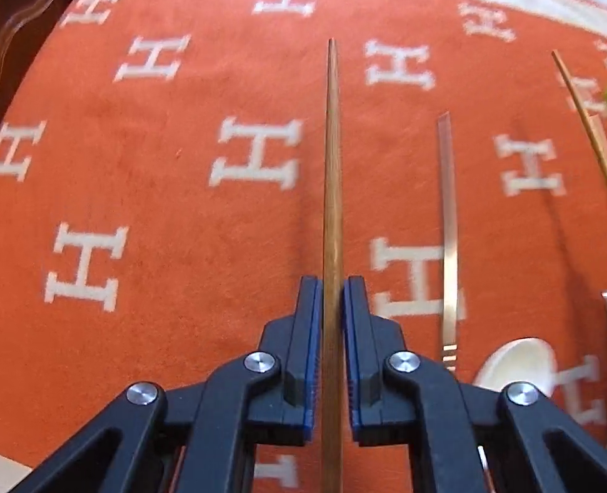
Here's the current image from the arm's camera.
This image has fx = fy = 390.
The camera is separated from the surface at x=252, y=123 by 8.6 inches.
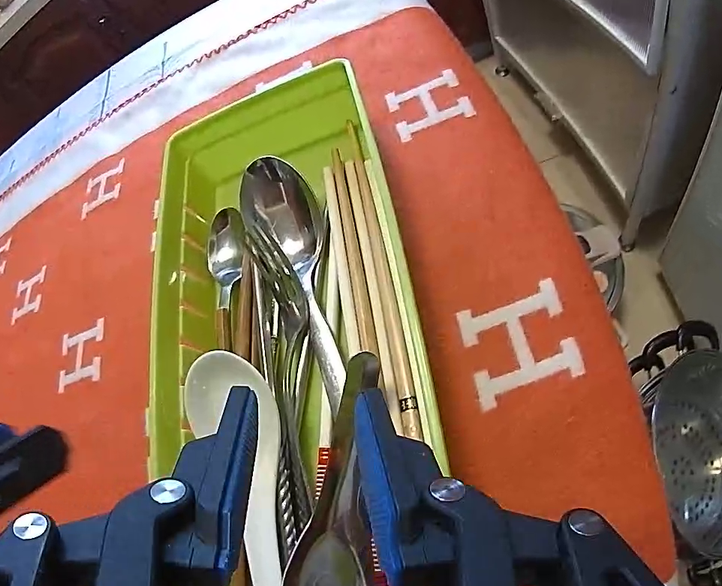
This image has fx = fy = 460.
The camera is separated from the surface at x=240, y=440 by 3.8 inches.
